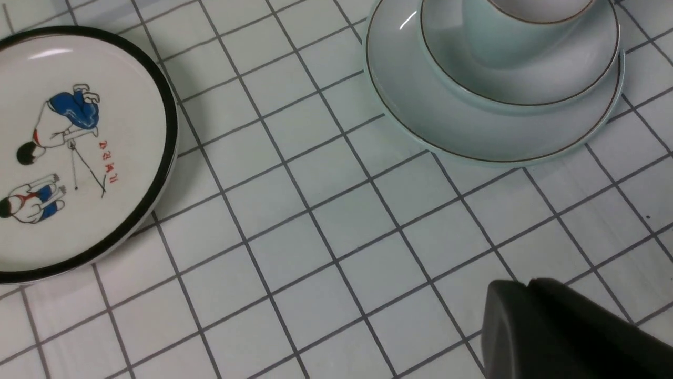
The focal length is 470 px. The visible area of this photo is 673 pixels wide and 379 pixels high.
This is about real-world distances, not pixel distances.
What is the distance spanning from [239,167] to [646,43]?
31.5 cm

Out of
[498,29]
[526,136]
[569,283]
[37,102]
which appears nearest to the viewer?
[498,29]

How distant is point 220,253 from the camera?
31.4 cm

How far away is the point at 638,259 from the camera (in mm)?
304

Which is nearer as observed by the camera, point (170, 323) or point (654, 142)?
point (170, 323)

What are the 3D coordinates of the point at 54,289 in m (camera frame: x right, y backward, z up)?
(-0.184, -0.309, -0.061)

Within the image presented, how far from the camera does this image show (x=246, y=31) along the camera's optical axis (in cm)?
37.0

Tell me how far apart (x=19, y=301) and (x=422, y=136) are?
0.283m

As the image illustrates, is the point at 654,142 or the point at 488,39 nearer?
the point at 488,39

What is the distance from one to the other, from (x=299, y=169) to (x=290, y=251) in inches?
2.28

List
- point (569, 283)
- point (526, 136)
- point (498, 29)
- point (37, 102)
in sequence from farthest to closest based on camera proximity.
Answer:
point (37, 102), point (526, 136), point (569, 283), point (498, 29)

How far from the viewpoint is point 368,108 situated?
345 mm

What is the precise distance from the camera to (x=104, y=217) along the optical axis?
1.041ft

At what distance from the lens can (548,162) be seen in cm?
32.6

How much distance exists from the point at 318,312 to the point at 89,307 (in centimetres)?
14.7

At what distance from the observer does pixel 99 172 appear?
329 mm

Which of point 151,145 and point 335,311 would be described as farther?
point 151,145

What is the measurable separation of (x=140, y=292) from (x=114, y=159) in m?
0.095

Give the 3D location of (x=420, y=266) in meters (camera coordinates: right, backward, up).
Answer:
(0.053, -0.307, -0.046)

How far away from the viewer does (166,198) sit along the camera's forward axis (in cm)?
32.7

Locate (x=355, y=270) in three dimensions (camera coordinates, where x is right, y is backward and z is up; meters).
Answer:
(0.011, -0.307, -0.048)

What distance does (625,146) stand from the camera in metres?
0.329

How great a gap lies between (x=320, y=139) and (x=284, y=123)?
3.0cm
